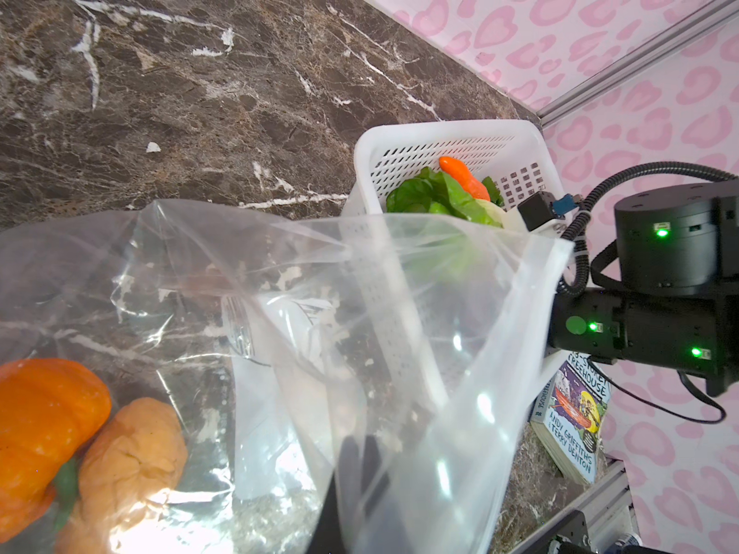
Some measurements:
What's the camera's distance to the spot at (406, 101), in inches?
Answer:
About 18 in
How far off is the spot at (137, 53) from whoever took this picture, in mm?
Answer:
About 254 mm
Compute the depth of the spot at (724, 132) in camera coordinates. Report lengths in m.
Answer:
About 0.56 m
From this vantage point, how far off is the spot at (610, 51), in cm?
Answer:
About 63 cm
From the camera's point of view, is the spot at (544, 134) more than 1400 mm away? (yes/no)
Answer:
No
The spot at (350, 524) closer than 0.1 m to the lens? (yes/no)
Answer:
Yes
